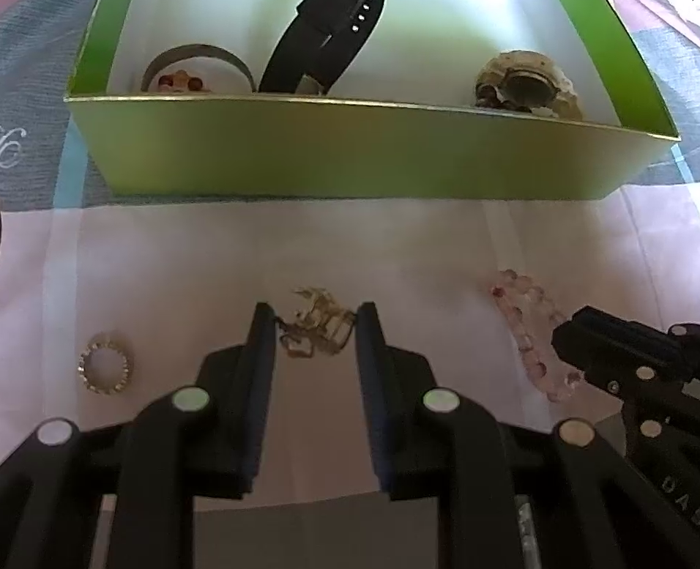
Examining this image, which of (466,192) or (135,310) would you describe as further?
(466,192)

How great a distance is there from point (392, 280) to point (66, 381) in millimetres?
145

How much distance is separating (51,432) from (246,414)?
0.037 meters

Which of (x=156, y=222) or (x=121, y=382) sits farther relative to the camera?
(x=156, y=222)

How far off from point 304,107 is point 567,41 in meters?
0.223

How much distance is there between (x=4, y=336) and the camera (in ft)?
0.491

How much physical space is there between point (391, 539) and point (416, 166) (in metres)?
0.157

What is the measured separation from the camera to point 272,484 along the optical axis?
0.538 feet

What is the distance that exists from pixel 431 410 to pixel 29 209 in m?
0.189

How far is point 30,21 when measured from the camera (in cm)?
18.1

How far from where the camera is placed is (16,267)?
15.8 centimetres

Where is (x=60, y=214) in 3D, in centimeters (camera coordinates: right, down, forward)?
(-12.9, -2.7, 16.9)

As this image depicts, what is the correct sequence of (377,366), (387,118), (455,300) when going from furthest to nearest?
(455,300)
(387,118)
(377,366)

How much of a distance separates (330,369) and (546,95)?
18.6 centimetres

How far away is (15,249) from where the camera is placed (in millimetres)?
160

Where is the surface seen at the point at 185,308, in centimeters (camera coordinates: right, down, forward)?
(-6.6, 1.1, 17.4)

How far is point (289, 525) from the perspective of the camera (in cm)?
16.1

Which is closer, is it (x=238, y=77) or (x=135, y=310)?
(x=135, y=310)

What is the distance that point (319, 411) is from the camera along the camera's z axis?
0.579 feet

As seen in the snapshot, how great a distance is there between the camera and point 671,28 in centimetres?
28.8

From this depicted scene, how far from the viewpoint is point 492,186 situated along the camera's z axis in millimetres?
209

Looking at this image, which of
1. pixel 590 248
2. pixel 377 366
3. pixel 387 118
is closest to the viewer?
pixel 377 366

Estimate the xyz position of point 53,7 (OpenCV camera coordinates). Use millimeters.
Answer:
(-178, -159, 188)
